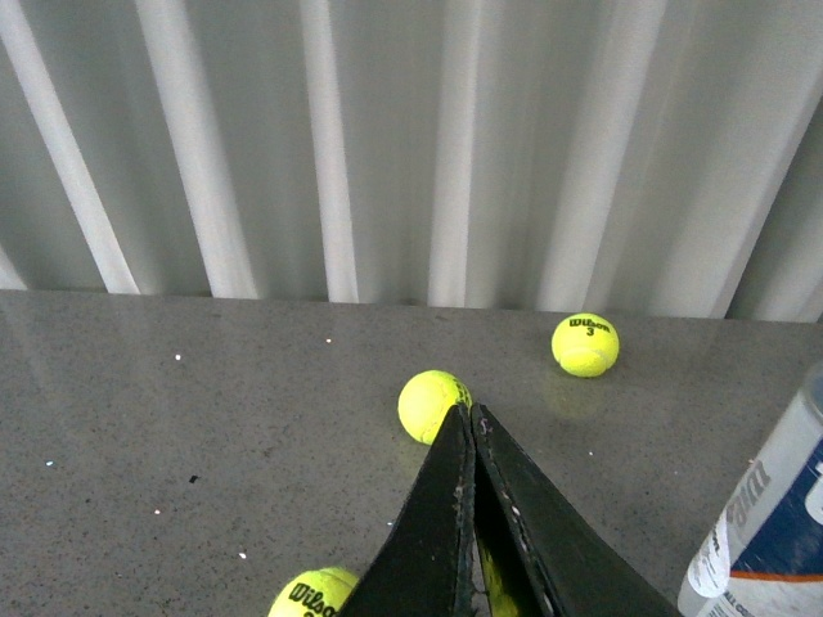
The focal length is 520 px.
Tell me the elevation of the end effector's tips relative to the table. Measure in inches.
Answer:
11.4
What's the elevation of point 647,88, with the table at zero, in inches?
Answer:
11.0
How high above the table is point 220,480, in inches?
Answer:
0.0
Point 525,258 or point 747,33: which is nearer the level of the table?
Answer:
point 525,258
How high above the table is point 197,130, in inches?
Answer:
8.6
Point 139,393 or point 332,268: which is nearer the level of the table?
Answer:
point 139,393
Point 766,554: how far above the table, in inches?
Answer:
4.7
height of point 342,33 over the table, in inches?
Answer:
12.4
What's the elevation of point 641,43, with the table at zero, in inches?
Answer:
12.5
